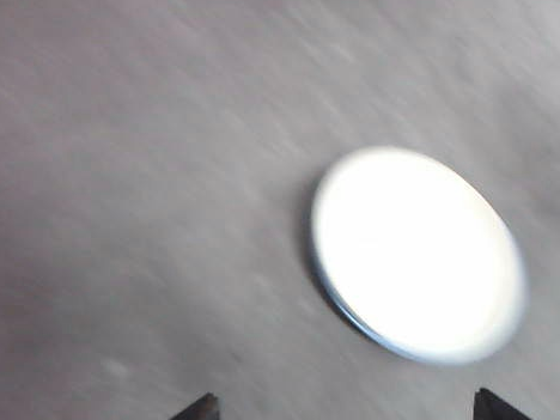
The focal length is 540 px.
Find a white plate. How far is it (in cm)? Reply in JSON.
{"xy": [418, 259], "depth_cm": 50.2}
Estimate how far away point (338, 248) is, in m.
0.47
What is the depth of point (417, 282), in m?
0.49
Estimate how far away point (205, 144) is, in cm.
48.7
